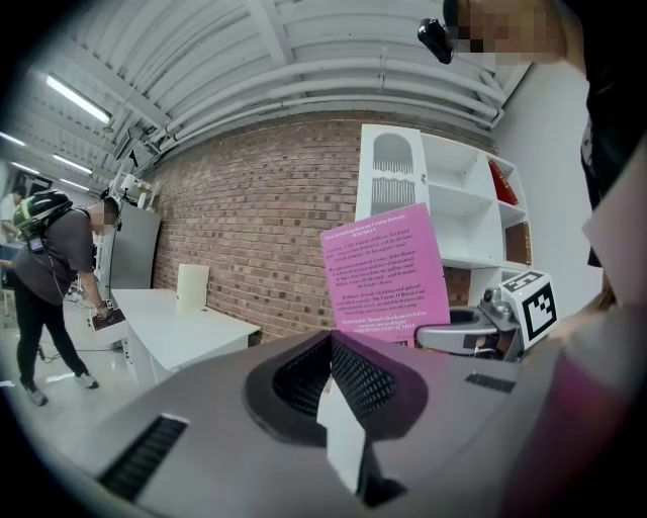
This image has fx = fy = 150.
**Question:** what is distance of the spot at (236, 201) to the camera
(Unit: centimeters) Format: JSON
**Answer:** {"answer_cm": 106.4}

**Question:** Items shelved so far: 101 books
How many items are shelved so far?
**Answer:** 101 books

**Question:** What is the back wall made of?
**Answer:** Brick

**Question:** what is distance of the printed back cover at (383, 273) to the camera
(Unit: centimeters) Format: JSON
**Answer:** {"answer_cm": 20.2}

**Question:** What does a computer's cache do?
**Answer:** It keeps frequently used data close at hand so it can be accessed faster.

**Question:** Tell me the distance from the viewpoint to the spot at (256, 158). (Unit: centimeters) Format: JSON
**Answer:** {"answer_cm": 108.6}

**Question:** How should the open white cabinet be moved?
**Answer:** Keep it upright and lift with two people

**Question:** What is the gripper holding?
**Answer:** A pink book or printed card

